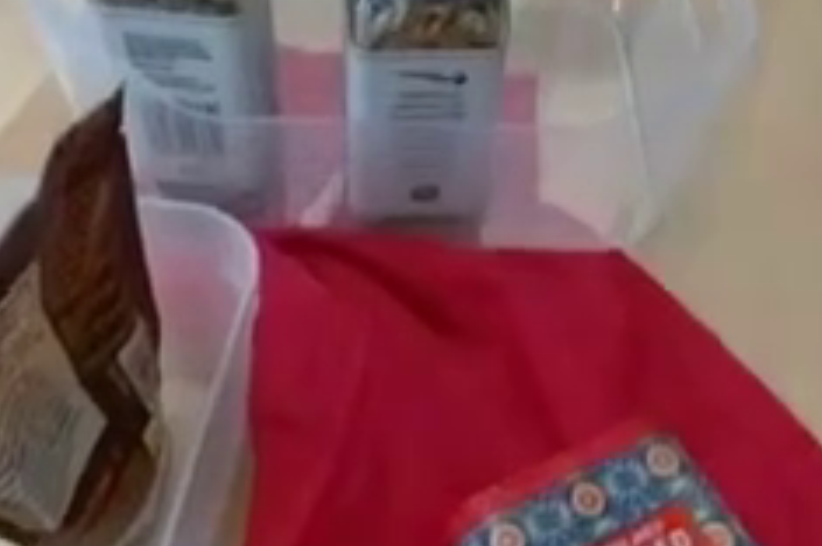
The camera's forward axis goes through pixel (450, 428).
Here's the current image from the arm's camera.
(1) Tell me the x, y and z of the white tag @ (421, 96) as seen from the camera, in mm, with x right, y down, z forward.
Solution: (-8, -89, 303)
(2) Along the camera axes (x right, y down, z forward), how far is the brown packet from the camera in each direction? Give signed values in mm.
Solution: (-89, 1, 237)
